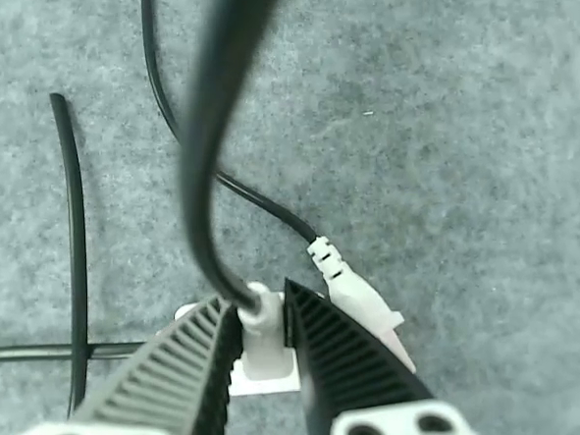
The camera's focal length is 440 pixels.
Along the camera's viewing axis, the point at (x=142, y=298) is 15.3 cm out.
Straight-line distance, the point at (x=313, y=109) to the point at (x=142, y=298): 8.8 cm.
The point at (x=236, y=158) and the point at (x=131, y=365) are 8.2 cm apart.
The distance from the camera to the point at (x=236, y=158) is 15.4 cm.
Relative to the camera, the point at (x=131, y=365) sits at a depth of 9.2 cm.
